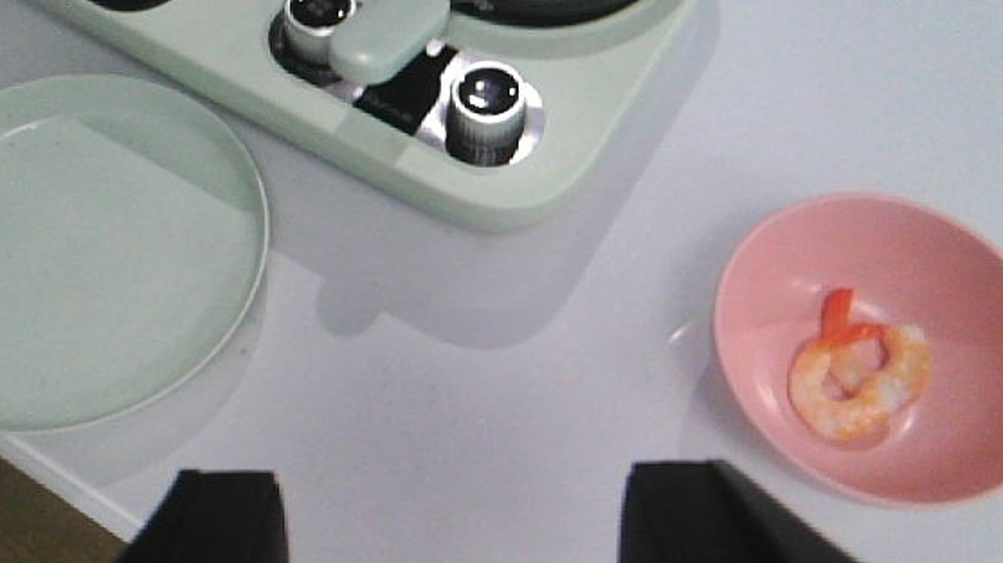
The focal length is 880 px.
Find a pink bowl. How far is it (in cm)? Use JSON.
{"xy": [915, 267], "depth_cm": 38.7}
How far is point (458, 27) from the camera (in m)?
0.41
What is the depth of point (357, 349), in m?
0.41
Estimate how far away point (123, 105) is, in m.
0.44
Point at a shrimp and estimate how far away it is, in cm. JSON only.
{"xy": [856, 409], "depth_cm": 38.0}
